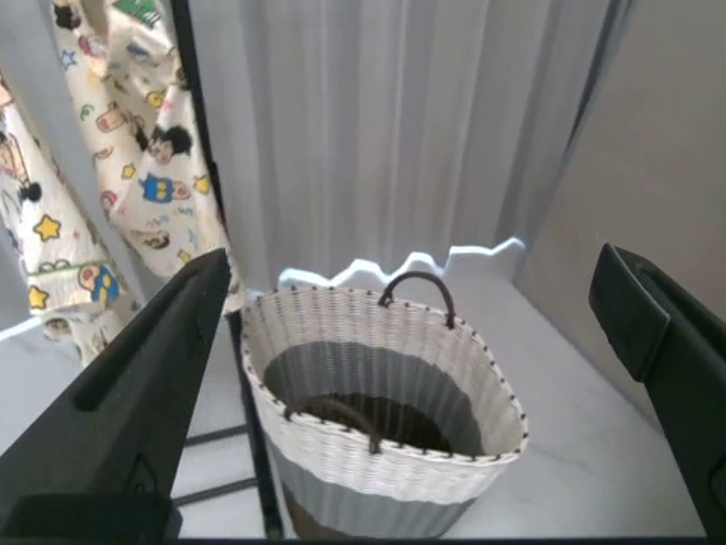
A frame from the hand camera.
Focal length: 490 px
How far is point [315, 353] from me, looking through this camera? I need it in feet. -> 3.5 ft.
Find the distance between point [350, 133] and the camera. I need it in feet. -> 4.6 ft.
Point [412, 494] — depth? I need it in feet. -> 2.5 ft.
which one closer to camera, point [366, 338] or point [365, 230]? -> Point [366, 338].
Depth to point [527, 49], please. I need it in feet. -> 4.6 ft.
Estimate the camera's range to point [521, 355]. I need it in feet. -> 4.8 ft.
